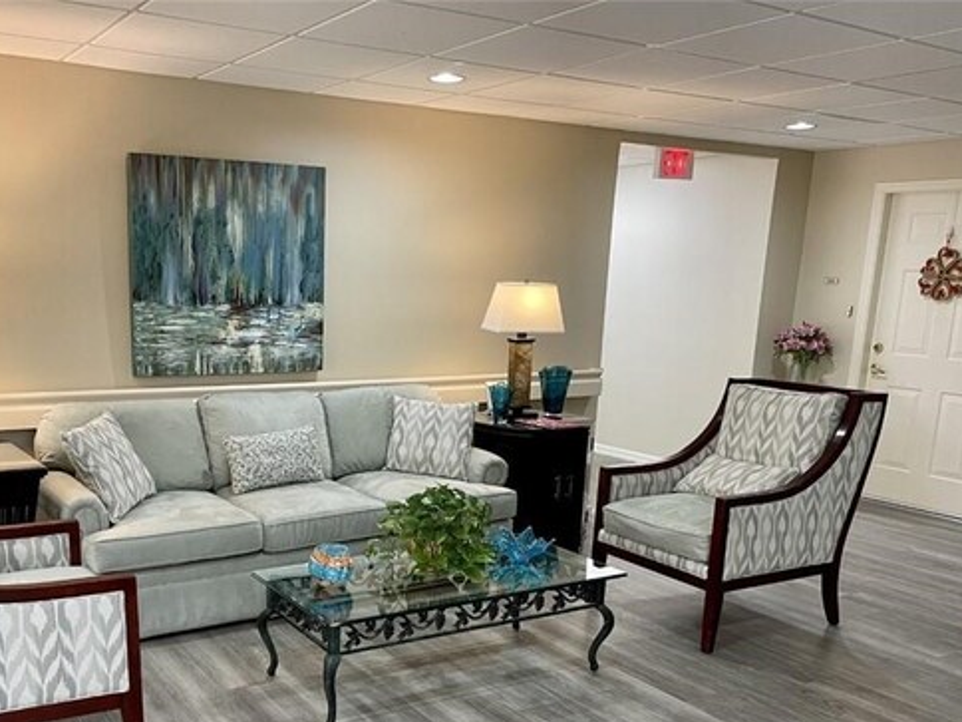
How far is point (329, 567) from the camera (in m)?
3.223
